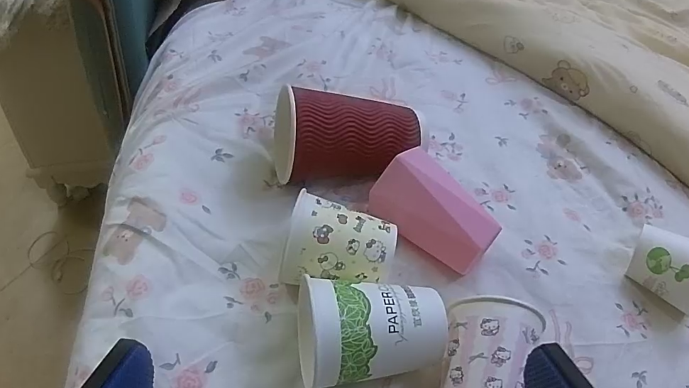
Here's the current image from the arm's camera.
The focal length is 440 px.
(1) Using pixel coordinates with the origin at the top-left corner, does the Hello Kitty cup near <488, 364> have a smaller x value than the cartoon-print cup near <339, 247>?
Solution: No
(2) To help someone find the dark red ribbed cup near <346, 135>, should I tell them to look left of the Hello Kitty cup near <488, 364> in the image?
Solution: Yes
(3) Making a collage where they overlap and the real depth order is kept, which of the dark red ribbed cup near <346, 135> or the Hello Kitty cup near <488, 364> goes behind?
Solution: The dark red ribbed cup
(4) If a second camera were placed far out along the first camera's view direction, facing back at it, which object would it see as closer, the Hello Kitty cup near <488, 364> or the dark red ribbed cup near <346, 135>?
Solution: The dark red ribbed cup
